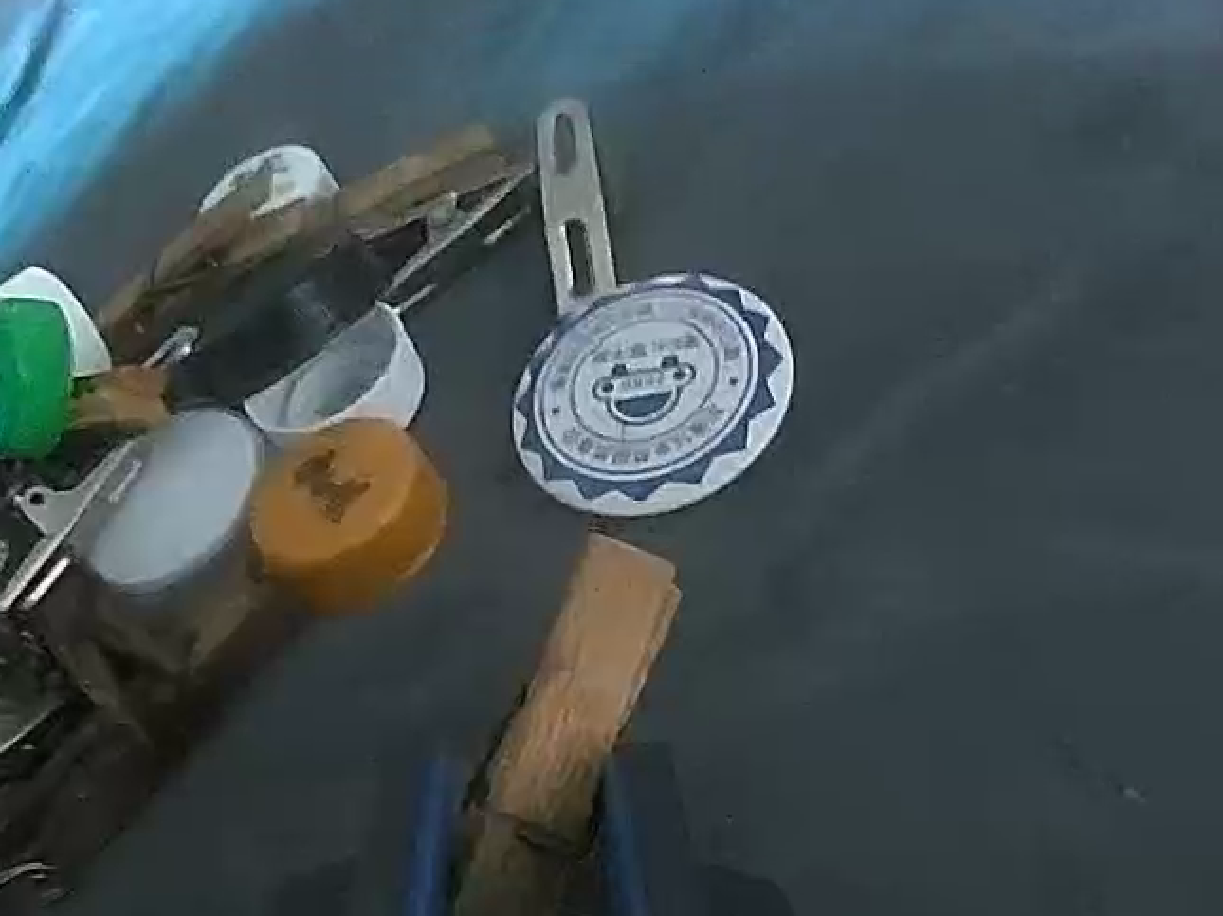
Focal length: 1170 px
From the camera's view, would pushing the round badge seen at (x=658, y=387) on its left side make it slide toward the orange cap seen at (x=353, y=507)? no
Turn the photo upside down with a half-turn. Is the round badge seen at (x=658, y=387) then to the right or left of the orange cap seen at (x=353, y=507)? left
